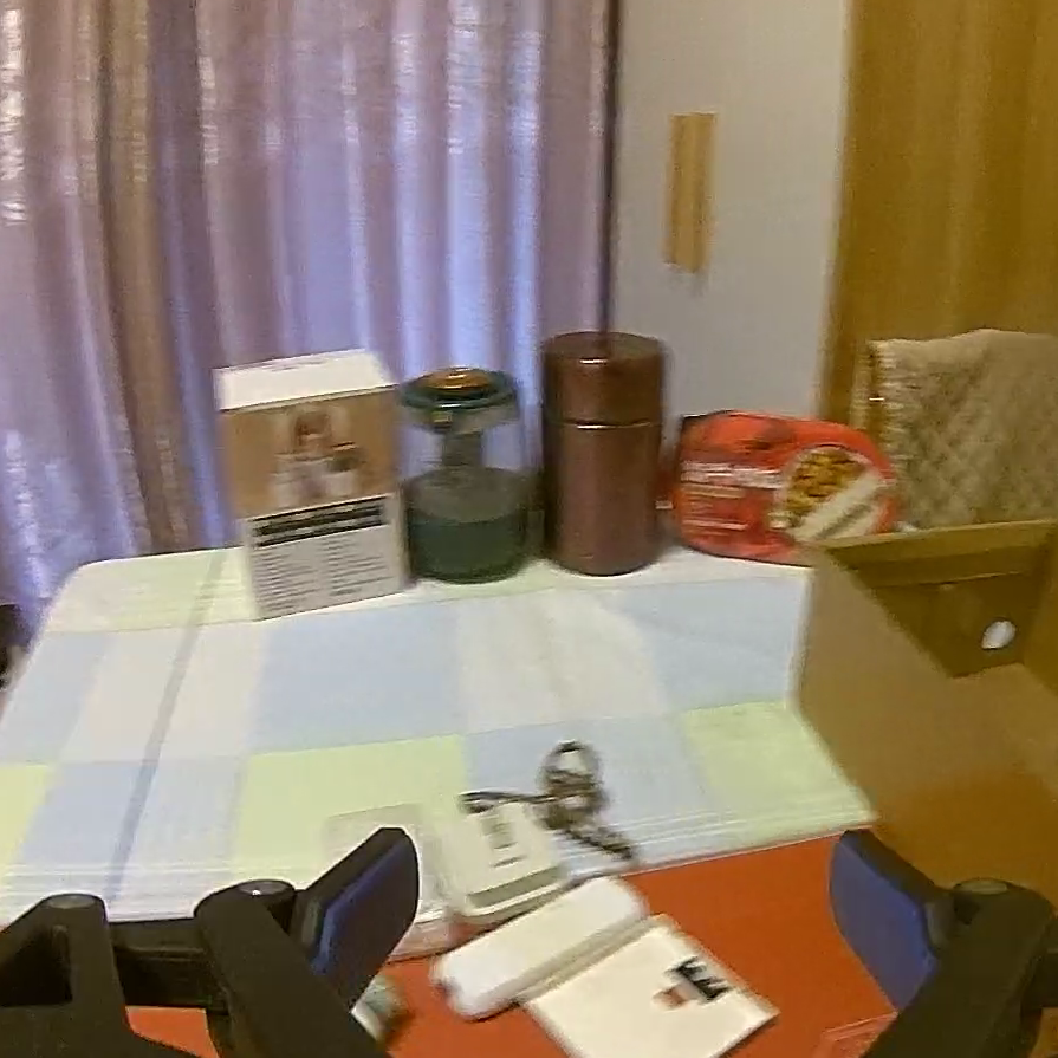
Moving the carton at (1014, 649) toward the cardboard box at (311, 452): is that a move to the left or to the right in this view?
Left
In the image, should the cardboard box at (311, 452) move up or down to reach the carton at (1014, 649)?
Down
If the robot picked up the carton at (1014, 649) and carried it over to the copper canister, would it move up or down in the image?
Up
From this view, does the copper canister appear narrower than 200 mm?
Yes
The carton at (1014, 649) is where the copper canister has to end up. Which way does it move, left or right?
Right
